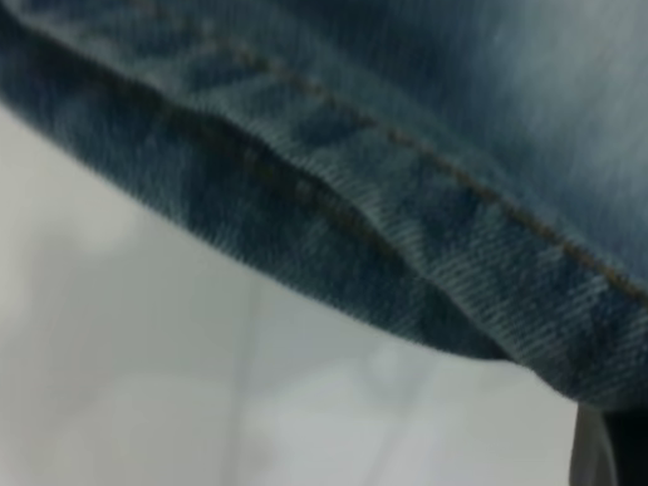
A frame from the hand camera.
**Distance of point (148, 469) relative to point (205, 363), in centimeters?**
About 4.1cm

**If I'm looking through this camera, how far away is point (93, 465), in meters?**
About 0.256m

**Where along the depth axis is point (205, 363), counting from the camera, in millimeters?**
About 256mm

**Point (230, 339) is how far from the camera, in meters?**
About 0.256m

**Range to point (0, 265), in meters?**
About 0.234m

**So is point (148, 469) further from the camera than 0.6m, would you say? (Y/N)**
N

